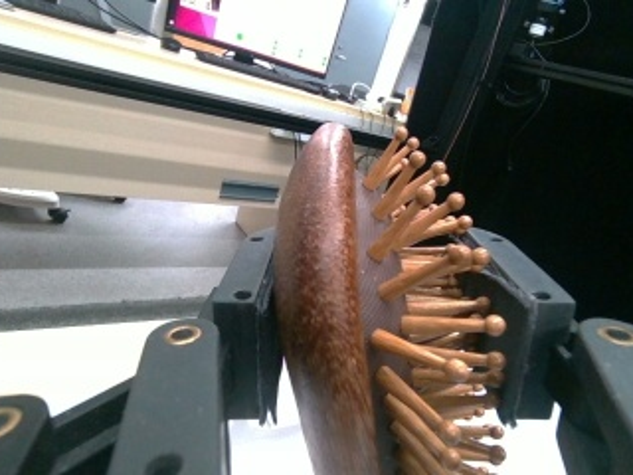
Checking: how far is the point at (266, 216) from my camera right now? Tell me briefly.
The camera is separated from the point at (266, 216) by 184.1cm.
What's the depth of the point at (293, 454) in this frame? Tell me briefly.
The depth of the point at (293, 454) is 28.3cm.
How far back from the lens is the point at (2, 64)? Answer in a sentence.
Judging by eye, the point at (2, 64) is 74.7cm from the camera.
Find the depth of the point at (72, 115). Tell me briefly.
The point at (72, 115) appears at a camera distance of 110.5cm.
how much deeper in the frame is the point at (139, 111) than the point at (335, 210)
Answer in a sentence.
With the point at (335, 210) set to zero depth, the point at (139, 111) sits at 109.1cm.
